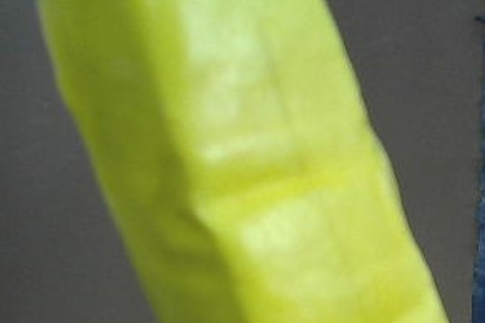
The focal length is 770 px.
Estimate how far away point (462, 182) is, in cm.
35.4
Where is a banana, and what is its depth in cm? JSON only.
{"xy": [206, 80], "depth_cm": 10.4}
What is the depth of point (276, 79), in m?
0.11
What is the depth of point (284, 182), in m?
0.11
